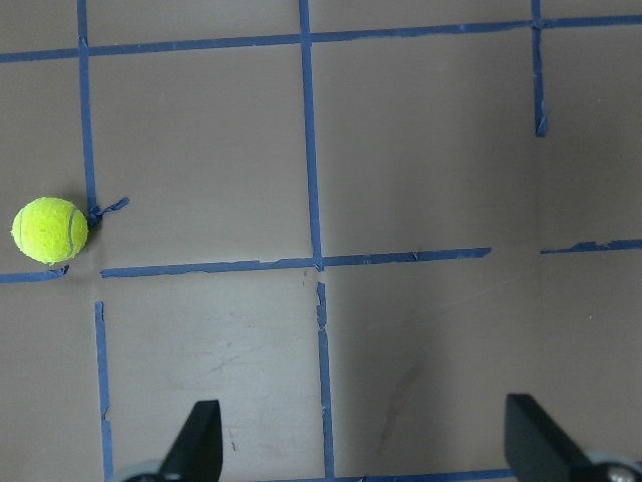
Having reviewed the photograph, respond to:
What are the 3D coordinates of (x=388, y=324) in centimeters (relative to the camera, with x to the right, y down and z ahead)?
(6.8, 9.1, 49.7)

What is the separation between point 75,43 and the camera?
49.6 centimetres

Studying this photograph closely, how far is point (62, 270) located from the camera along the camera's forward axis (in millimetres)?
500

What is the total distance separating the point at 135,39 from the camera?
1.623ft

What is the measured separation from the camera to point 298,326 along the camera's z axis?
49.9 cm

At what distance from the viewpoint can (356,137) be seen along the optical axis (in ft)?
1.620

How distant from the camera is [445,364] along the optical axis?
1.630 ft

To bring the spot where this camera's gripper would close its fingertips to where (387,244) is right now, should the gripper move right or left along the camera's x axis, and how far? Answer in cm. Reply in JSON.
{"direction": "right", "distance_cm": 5.5}

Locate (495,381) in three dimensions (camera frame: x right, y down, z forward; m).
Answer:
(0.182, 0.151, 0.496)

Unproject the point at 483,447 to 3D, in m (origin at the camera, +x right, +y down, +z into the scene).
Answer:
(0.169, 0.223, 0.498)

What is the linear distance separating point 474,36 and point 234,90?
0.261m

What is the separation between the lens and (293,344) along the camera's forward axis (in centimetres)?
49.9

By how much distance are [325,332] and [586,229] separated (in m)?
0.298

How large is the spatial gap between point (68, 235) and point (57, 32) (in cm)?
22.5

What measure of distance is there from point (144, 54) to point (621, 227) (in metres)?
0.539

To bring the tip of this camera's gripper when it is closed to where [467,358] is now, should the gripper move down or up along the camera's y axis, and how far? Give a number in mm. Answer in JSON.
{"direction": "down", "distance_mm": 69}

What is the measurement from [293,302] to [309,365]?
0.069 m

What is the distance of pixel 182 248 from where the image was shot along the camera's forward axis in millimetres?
499

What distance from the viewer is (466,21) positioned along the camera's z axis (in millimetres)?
489

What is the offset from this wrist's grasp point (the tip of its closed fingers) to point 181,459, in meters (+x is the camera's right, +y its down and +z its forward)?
(-0.047, -0.005, -0.048)

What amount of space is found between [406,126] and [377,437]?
0.335 m

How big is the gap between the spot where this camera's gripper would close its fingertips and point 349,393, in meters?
0.355
